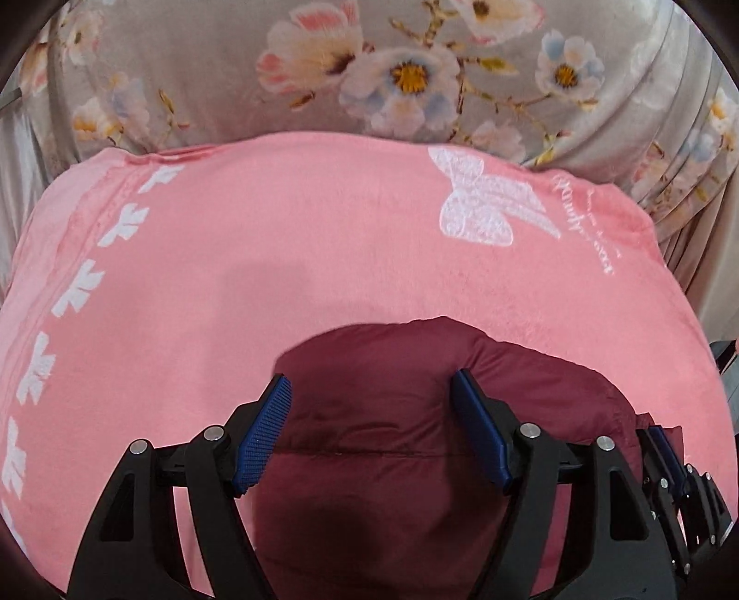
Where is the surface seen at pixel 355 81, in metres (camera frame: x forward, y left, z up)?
(0.384, 0.024, 0.378)

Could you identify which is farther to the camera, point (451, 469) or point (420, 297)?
point (420, 297)

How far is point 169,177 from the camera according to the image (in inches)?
16.66

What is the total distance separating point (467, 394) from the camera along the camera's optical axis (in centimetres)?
9.5

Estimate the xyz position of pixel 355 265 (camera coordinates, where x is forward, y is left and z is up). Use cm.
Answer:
(30.5, 1.4, 3.7)

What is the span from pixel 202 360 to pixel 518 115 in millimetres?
638

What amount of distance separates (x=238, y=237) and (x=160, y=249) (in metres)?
0.126

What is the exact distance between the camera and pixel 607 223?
0.424m

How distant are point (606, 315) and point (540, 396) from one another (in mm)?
286

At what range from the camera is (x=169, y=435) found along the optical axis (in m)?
0.173

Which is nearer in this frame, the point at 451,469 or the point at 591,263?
the point at 451,469

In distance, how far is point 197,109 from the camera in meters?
0.387

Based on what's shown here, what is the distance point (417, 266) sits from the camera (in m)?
0.308

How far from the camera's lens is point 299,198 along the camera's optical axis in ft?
1.206

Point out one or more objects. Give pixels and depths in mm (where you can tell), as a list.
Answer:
- maroon quilted puffer jacket (370, 416)
- grey floral sheet (393, 69): 365 mm
- pink blanket (277, 258): 306 mm

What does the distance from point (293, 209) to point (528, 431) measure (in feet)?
1.182

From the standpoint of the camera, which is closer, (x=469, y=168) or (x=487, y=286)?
(x=487, y=286)

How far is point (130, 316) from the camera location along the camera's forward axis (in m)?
0.244
